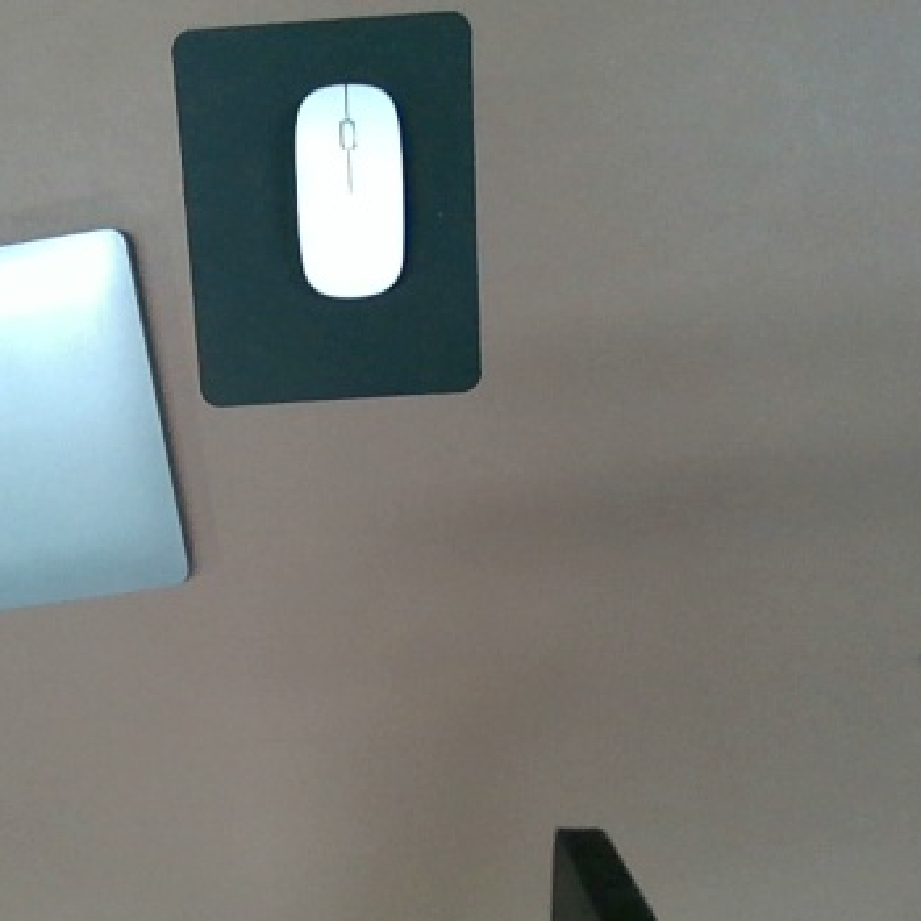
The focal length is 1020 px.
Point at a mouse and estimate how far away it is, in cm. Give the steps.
Pixel: (351, 201)
Opposite edges: (345, 85), (355, 298)
Span in the image = sqrt((355 - 345)^2 + (298 - 85)^2) = 213 px
Real span ≈ 11.4 cm
Depth = focal length * real span / span in the image = 1020 * 11.4 / 213 = 54.6 cm
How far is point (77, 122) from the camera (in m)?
0.570
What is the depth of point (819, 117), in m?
0.567
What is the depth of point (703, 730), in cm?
65.0
